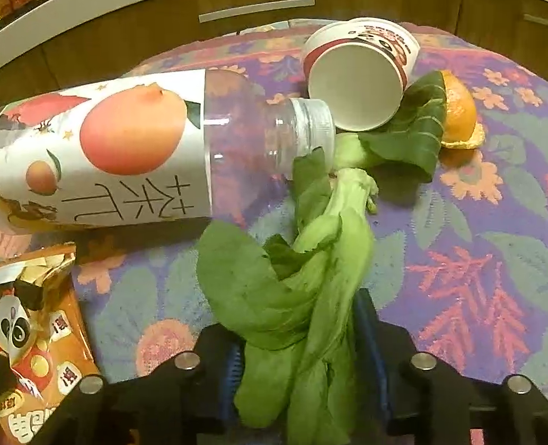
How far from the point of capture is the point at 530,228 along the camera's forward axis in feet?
0.43

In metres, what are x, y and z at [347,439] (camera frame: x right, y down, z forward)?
(0.022, 0.071, 0.087)

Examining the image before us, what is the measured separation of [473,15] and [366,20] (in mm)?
344

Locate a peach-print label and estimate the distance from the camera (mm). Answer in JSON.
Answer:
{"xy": [107, 158], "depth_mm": 113}

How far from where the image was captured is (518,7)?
328mm

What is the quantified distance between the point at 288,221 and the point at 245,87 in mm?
67

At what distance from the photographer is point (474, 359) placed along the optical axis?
10.3 cm

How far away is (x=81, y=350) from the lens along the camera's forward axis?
0.11m

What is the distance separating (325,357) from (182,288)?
0.249 feet

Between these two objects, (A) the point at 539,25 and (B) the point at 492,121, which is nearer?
(B) the point at 492,121

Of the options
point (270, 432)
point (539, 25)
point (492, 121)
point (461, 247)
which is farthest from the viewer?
point (539, 25)

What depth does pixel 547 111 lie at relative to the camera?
0.610 ft

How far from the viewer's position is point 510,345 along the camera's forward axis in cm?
10.2

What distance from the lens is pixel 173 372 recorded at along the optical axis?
75 millimetres

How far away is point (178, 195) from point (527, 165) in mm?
200

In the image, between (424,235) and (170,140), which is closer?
(170,140)

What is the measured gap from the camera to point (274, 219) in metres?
0.16

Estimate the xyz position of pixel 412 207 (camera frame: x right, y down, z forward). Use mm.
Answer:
(68, -7, 152)
